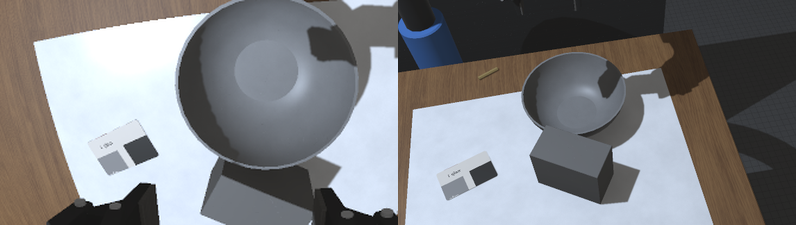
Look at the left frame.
What's the distance from my viewpoint to the point at (265, 48)? -> Around 341 mm
the card at pixel (122, 148) or the bowl at pixel (266, 81) nearer to camera -> The bowl
In this picture, how far from the camera is the block at pixel (260, 200)? -> Around 318 mm
Check whether the point at (331, 25) lies at a greater depth than the point at (172, 34). (Y/N) -> N
